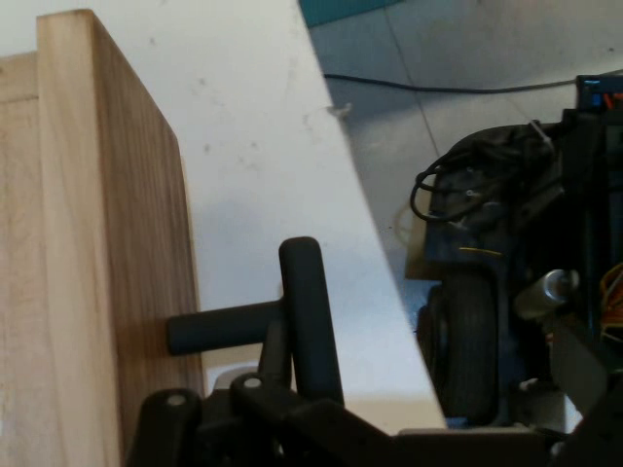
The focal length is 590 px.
What's the camera depth reading for point (558, 298)? Roughly is fine.
Answer: Roughly 57 cm.
Give me the range from the camera to point (216, 139). Roughly is fine.
Answer: I'd say 29 cm.
For this image, determine the depth of point (525, 366). Roughly is fine.
Answer: Maybe 68 cm.
